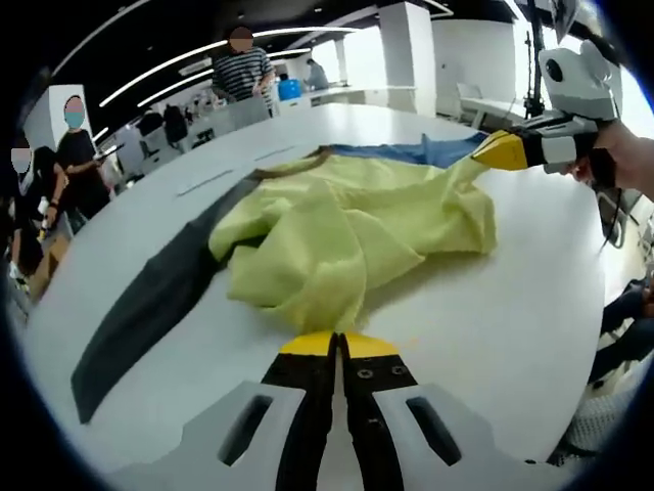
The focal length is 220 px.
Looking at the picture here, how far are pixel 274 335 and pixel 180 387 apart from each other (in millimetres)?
84

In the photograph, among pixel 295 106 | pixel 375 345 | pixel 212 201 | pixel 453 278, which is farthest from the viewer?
pixel 295 106

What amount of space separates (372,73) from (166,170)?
4.959 m

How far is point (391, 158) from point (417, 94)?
3934 millimetres

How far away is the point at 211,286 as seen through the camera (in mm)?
162

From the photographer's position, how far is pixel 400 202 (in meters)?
0.178

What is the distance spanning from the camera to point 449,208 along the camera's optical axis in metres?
0.156

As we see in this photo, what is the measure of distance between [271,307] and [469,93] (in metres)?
2.746

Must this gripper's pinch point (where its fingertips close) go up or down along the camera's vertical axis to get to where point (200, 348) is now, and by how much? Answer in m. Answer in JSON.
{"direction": "down", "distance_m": 0.024}

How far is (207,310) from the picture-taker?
14.3 centimetres

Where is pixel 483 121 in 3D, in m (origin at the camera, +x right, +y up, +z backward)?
(1.413, 1.163, -1.474)

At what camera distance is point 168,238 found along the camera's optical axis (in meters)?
0.230

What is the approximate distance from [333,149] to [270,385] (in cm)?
35.0

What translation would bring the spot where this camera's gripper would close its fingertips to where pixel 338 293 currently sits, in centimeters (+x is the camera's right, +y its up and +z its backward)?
(0.4, 2.1, -0.1)

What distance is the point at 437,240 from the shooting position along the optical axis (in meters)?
0.151

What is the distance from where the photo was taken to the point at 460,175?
0.498ft

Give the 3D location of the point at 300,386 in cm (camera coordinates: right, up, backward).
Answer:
(-1.3, -5.1, -6.4)

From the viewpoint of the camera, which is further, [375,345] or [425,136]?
[425,136]

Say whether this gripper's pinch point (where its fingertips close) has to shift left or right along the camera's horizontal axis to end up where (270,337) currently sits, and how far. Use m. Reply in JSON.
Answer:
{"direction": "left", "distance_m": 0.040}

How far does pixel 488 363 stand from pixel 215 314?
0.623ft

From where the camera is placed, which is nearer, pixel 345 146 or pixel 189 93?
pixel 345 146

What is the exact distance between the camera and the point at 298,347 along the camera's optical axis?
0.301 ft

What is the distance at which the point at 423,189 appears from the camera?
0.172 meters

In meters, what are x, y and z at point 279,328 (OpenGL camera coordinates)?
(-0.037, -0.056, -0.130)

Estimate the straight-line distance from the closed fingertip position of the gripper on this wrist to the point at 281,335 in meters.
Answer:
0.033

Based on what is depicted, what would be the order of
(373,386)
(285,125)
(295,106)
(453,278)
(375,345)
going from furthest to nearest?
(295,106) > (285,125) > (453,278) > (375,345) > (373,386)

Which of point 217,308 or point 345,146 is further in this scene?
point 345,146
